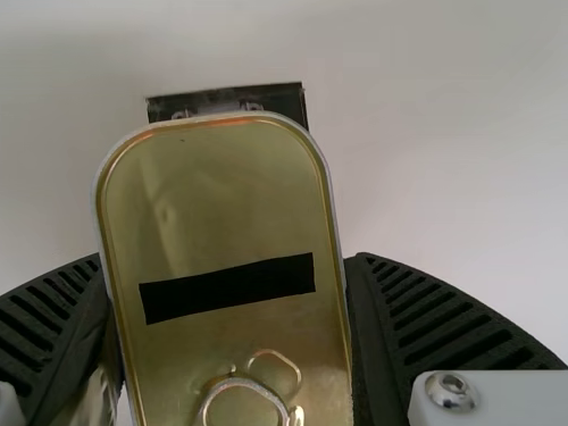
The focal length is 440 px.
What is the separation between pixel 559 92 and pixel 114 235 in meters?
0.23

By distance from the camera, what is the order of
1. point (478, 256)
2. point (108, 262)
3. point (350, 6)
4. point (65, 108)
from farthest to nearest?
point (478, 256) > point (350, 6) > point (65, 108) > point (108, 262)

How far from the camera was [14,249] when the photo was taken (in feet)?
0.60

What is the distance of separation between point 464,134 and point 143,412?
0.19 metres

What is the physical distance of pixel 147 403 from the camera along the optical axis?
102 millimetres

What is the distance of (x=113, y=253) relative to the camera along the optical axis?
100 mm

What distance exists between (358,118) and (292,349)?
13.4 cm

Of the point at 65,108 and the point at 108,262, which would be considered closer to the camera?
the point at 108,262

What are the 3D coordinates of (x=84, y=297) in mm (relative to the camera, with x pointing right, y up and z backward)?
(-46, -19, -100)

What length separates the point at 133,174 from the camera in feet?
0.33

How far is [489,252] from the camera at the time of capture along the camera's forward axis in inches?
9.04

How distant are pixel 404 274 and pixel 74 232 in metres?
0.14

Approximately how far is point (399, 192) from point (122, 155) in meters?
0.15

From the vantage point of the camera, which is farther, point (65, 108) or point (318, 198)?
point (65, 108)

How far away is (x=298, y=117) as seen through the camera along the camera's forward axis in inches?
8.07

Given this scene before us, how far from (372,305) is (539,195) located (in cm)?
17.8

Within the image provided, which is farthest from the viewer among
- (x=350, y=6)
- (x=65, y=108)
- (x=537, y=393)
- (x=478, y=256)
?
(x=478, y=256)

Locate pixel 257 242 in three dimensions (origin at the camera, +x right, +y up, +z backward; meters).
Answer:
(-0.006, -0.007, -0.106)

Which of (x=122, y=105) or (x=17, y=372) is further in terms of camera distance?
(x=122, y=105)

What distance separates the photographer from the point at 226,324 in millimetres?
105

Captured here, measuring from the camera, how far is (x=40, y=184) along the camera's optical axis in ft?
0.61

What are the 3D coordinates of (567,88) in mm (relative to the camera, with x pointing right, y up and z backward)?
(147, 65, -234)

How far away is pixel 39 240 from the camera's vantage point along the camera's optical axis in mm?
186
